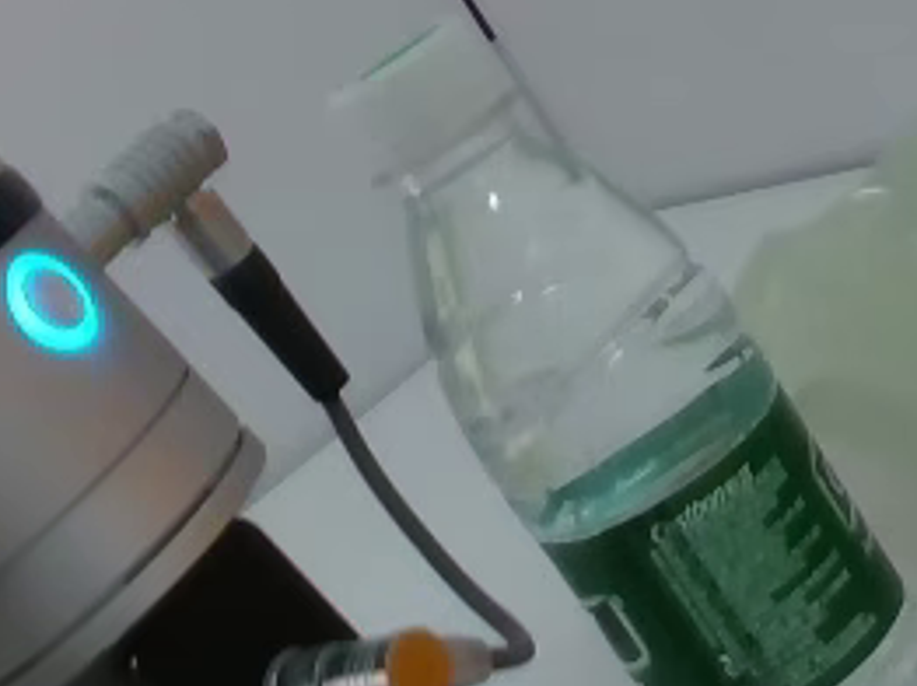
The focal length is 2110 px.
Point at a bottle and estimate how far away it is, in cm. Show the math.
Pixel: (617, 400)
Edge pixels: (513, 501), (758, 351)
Size in pixels = √((758 - 513)² + (501 - 351)²) = 287 px
True size ≈ 5.7 cm
Distance from the camera = focal length × true size / size in pixels = 2110 × 5.7 / 287 = 41.9 cm
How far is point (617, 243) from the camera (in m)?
0.411
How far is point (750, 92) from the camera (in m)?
0.882
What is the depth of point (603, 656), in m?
0.576
